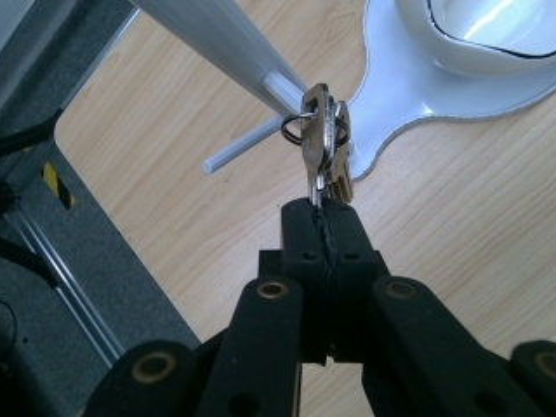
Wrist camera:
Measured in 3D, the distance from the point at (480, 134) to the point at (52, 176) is 130.8 centimeters.
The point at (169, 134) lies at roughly 38.6 centimeters from the camera.
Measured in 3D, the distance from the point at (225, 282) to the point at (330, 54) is 23.0 centimeters.
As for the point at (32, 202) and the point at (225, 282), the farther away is the point at (32, 202).
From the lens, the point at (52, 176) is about 123.9 centimeters away.
